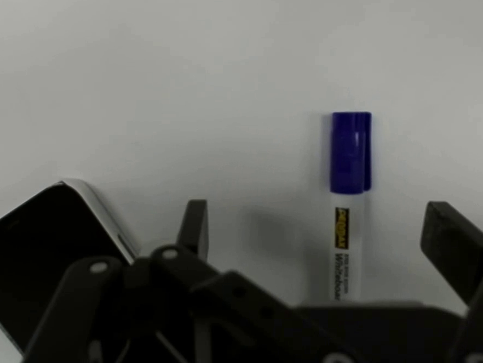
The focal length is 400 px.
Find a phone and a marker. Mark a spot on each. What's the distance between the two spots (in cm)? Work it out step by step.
Phone: at (61, 229), depth: about 18.8 cm
Marker: at (351, 134), depth: about 18.0 cm
Offset in the image plane: about 14.0 cm
Depth offset = 18.8 - 18.0 = 0.8 cm
Distance = sqrt(offset in the image plane^2 + depth offset^2) = sqrt(14.0^2 + 0.8^2) = 14.0 cm
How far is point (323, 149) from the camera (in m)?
0.19
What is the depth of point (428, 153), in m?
0.19
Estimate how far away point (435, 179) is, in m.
0.20
